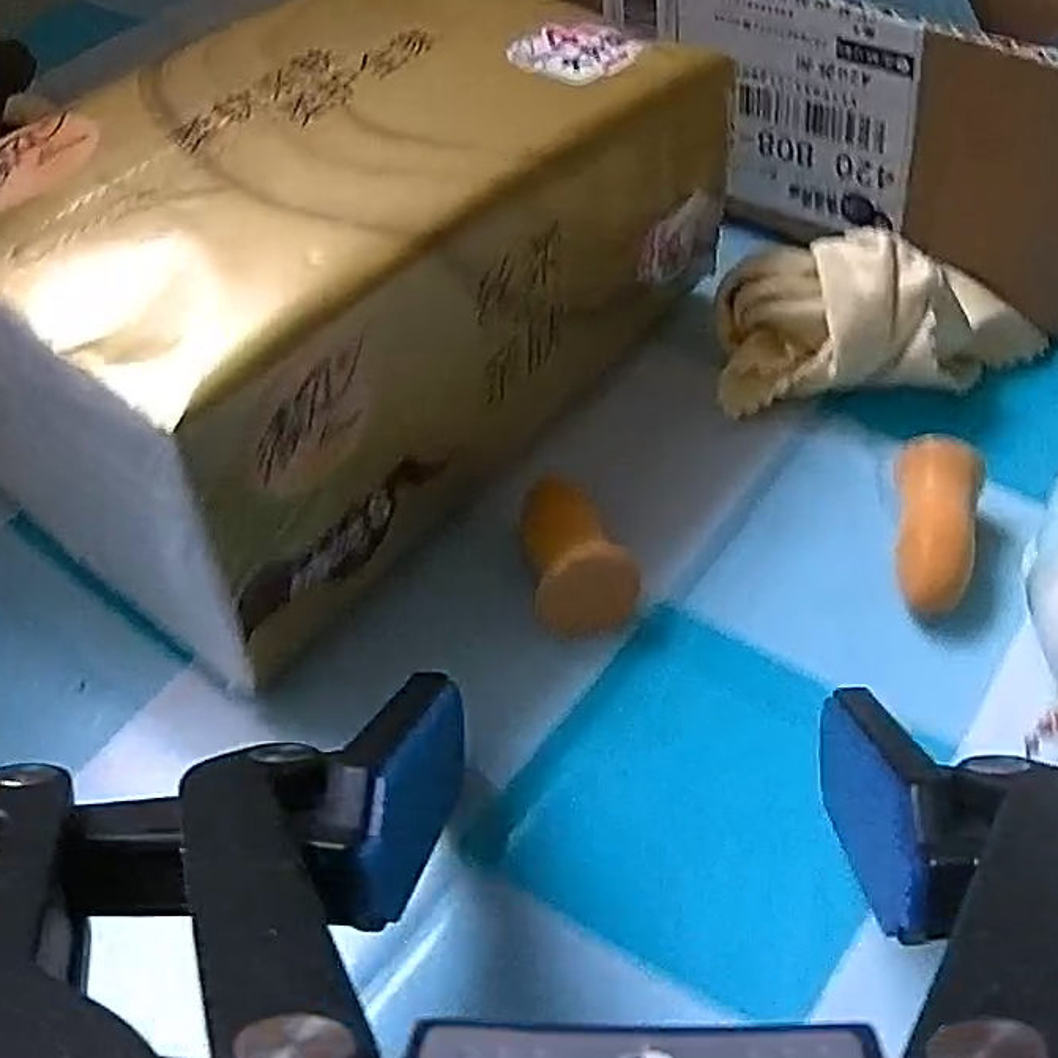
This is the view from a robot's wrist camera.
the pale yellow cloth at pixel (845, 311) real width: 3.1 centimeters
the pale yellow cloth at pixel (845, 311) z-depth: 21.6 centimeters
